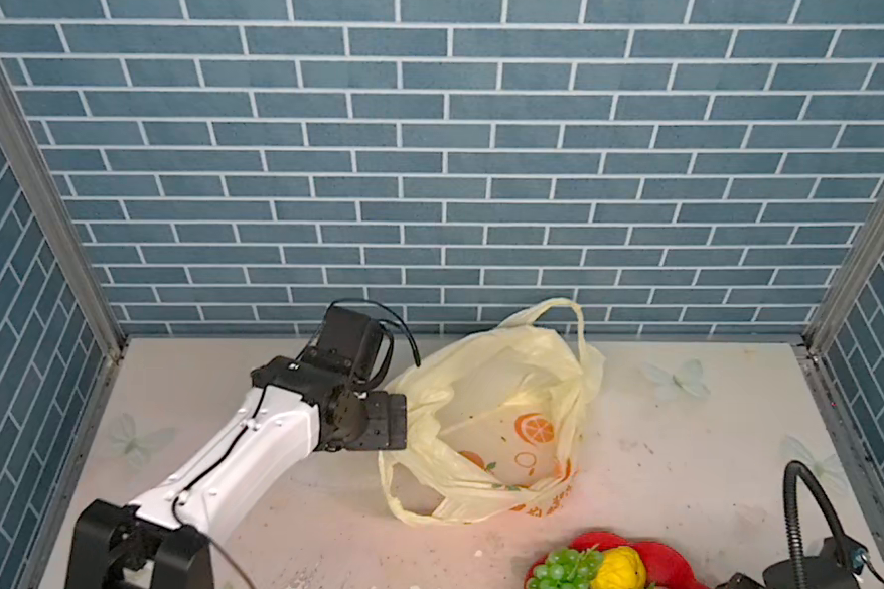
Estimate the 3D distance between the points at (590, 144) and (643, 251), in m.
0.212
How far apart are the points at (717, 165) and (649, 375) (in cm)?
33.5
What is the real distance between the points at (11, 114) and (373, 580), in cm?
75.1
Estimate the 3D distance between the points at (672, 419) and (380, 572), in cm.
52.5
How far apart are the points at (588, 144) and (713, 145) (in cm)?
16.7
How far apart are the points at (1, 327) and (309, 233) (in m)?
0.432
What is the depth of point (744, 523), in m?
1.023
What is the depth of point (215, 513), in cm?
52.6
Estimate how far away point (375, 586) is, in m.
0.954
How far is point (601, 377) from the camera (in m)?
1.069
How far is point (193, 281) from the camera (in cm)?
118.4
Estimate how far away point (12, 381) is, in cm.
98.8
